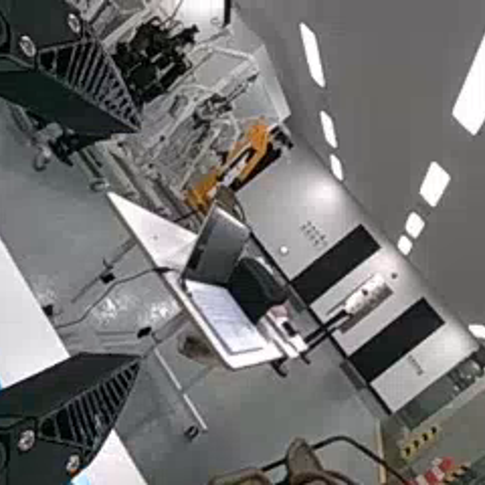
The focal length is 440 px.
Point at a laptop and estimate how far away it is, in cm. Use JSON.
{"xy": [225, 233], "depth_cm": 131.2}
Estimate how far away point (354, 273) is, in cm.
886.0
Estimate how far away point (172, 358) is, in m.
2.538
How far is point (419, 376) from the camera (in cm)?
905.1
